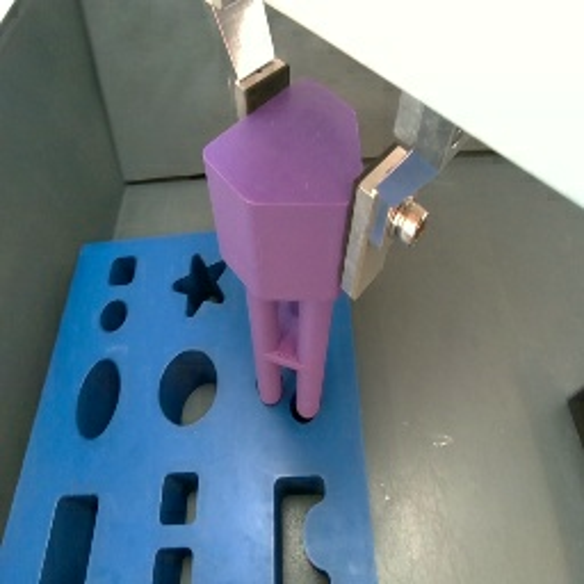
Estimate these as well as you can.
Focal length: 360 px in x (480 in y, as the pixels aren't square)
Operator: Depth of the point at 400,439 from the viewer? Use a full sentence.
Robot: The camera's distance to the point at 400,439 comes out to 0.277m.
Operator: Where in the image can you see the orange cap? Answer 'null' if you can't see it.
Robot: null
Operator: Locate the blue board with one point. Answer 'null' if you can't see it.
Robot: 92,491
